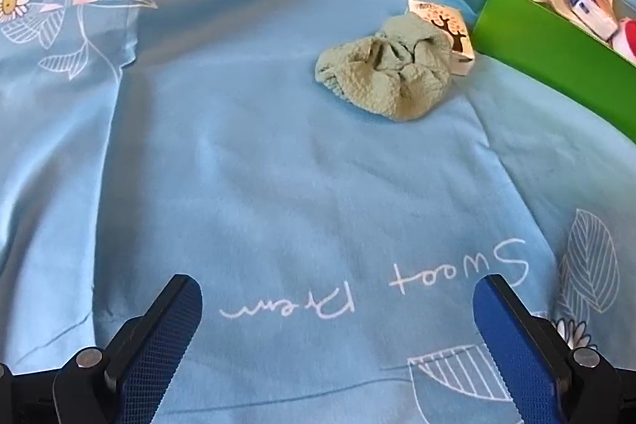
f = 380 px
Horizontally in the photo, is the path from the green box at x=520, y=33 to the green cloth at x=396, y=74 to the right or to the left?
left

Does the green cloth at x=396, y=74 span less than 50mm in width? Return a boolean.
false

